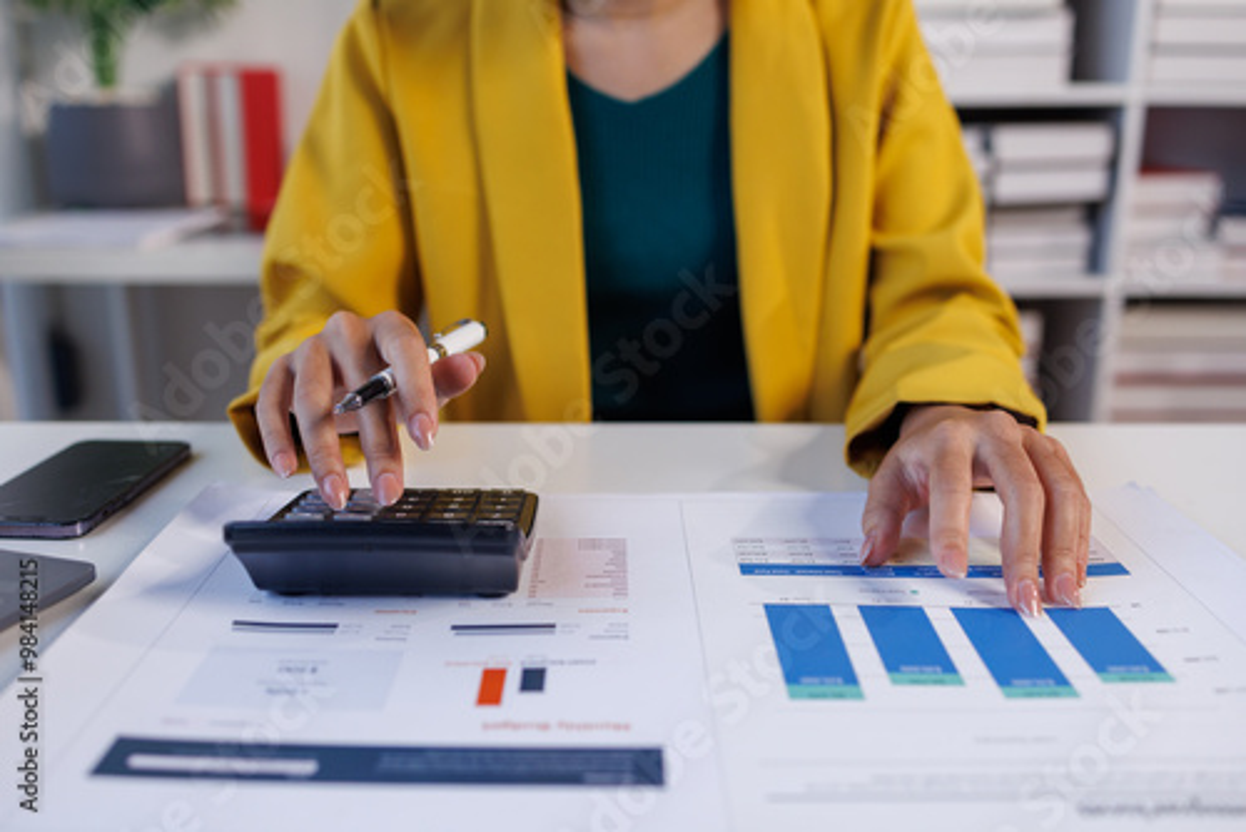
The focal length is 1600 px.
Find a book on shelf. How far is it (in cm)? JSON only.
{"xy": [233, 138], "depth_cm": 188.5}
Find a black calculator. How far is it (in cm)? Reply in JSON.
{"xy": [392, 544], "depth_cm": 68.2}
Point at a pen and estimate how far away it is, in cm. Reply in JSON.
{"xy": [437, 352], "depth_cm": 78.9}
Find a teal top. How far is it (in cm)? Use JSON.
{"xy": [664, 247], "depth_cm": 112.6}
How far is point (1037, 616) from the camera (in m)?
0.679
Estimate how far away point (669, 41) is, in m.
1.118
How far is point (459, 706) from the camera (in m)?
0.614
